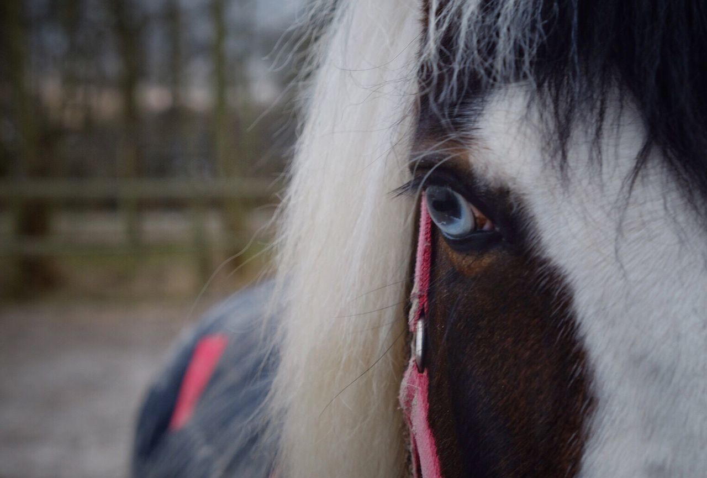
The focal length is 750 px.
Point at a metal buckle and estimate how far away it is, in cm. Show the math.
Pixel: (420, 343)
Opposite edges: (419, 372), (421, 313)
Apparent size = √((421 − 419)² + (372 − 313)²) = 59 px
True size ≈ 4.2 cm
Distance = focal length × true size ÷ apparent size = 750 × 4.2 ÷ 59 = 53.4 cm
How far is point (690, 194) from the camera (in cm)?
41.2
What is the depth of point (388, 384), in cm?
58.6
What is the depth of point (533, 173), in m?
0.445
